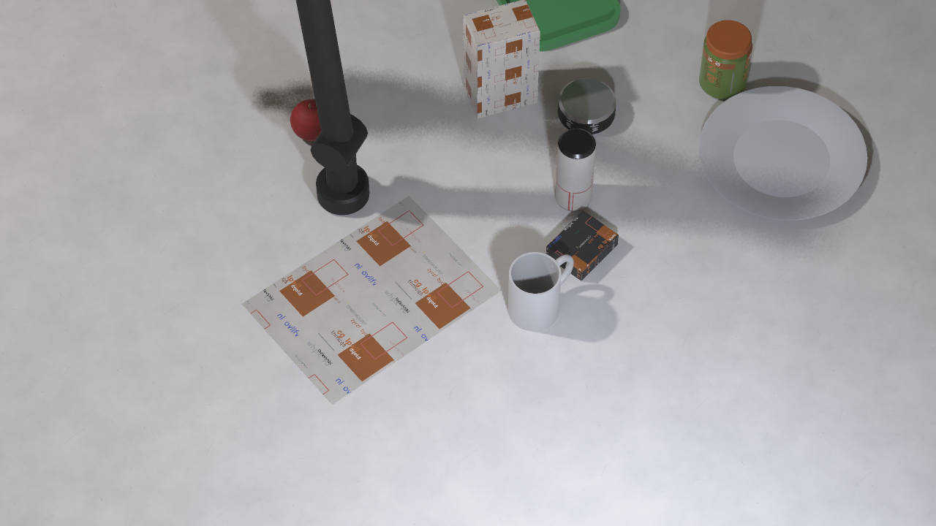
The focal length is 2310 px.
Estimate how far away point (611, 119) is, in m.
3.389
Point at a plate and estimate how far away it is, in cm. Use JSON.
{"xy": [782, 153], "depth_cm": 336.9}
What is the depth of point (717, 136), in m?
3.375
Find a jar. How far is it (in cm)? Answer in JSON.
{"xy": [725, 59], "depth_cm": 335.3}
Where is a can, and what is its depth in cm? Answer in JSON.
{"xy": [586, 105], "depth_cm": 337.9}
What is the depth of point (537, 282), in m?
3.222
